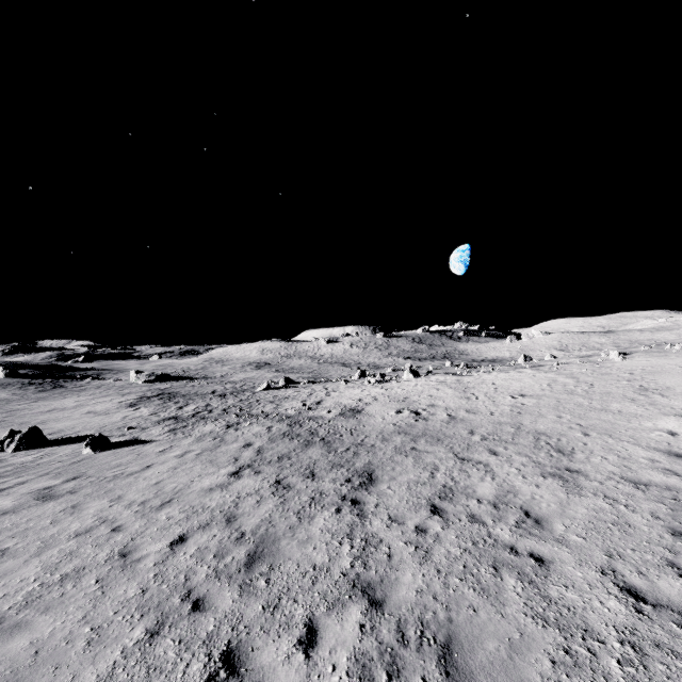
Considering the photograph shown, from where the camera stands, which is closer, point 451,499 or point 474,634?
point 474,634

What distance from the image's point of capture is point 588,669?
4035mm

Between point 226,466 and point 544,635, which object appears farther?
point 226,466

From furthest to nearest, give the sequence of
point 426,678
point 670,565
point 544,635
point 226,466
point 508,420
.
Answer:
point 508,420 > point 226,466 > point 670,565 > point 544,635 > point 426,678

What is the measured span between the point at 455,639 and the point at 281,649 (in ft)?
7.70

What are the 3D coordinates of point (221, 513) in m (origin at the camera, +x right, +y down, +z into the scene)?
(-3.03, 4.36, 8.63)

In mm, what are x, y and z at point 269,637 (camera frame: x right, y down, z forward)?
(-1021, 4212, 4840)

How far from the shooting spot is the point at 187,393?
42.6 metres

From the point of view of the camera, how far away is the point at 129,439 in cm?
1877

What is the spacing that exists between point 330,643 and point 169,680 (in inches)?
81.1

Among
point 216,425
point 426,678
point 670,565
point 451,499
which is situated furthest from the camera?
point 216,425

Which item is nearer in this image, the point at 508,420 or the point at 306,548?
the point at 306,548

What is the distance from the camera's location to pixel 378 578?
585 centimetres

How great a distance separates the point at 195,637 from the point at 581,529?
7.03m

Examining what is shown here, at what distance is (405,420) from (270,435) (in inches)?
257

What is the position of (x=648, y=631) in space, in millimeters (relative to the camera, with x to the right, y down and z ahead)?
(3990, 3769, 4426)

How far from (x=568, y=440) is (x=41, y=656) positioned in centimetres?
1329

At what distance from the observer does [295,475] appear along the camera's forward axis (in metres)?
10.7

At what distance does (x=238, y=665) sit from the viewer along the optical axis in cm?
445

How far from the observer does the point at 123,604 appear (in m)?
5.68

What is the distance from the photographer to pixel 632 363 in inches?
760

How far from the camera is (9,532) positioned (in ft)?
28.1

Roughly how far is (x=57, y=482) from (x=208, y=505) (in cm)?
738
